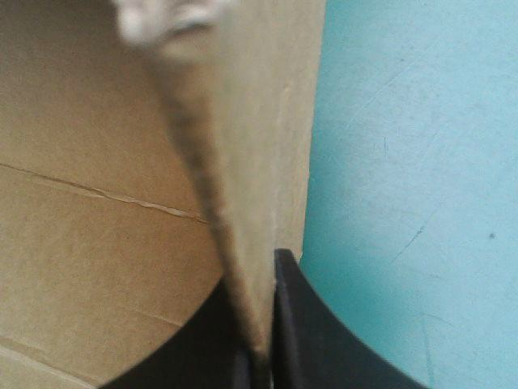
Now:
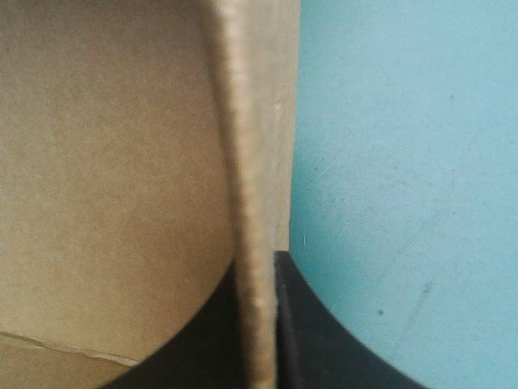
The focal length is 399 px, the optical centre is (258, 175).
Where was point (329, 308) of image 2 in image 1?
[423, 222]
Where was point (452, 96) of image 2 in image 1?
out of view
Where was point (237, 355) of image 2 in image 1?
on the gripper
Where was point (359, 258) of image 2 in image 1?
[466, 157]
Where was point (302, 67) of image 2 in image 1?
out of view
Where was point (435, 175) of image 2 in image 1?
out of view
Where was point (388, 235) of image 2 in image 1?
[507, 127]
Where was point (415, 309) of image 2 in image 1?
out of view
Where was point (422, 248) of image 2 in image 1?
out of view
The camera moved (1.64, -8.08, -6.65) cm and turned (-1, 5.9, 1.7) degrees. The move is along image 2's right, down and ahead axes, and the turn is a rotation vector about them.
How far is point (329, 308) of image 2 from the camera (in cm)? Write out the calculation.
Same point in image 1: (423, 222)
Lens distortion: small
Corrected for the turn = (423, 222) rotated by (1, -5.9, -1.7) degrees = (378, 209)
Parallax in y = 209 − 308 = -99 px
Pixels from centre = 209 − 175 = 34 px
Depth = (focal length × move down − pixels from centre × move ahead) / parallax = (399 × (-8.08) − 34 × (-6.65)) / (-99) = (-3223.92 − (-226.1)) / (-99) = -2997.82 / (-99) = 30.3 cm
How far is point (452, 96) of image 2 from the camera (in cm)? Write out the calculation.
Same point in image 1: out of view, so can't triangulate
Depth by eye ≈ 31.3 cm
